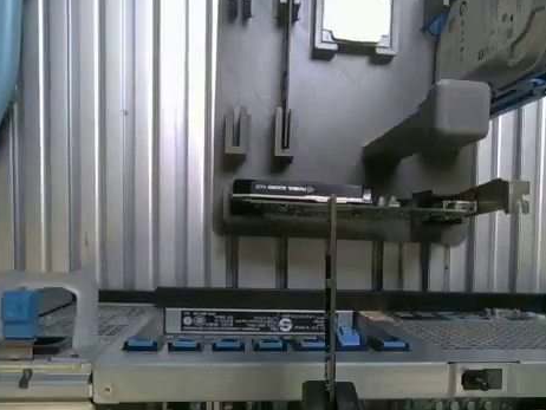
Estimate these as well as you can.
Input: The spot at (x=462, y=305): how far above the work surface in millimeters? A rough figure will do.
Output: About 19 millimetres
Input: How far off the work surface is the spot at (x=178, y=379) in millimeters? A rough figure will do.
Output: About 169 millimetres
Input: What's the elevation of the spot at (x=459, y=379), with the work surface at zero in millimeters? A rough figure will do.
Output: About 169 millimetres
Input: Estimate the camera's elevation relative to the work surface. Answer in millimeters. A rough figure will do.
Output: About 369 millimetres
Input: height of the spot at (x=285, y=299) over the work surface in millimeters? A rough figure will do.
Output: About 16 millimetres
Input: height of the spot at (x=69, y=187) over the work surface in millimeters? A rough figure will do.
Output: About 0 millimetres
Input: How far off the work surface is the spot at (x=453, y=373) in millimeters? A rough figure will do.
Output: About 169 millimetres
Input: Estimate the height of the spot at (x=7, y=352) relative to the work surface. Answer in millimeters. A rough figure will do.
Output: About 161 millimetres
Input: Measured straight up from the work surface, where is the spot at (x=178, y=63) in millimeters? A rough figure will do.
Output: About 0 millimetres
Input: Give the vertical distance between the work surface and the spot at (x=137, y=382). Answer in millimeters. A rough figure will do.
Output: About 169 millimetres
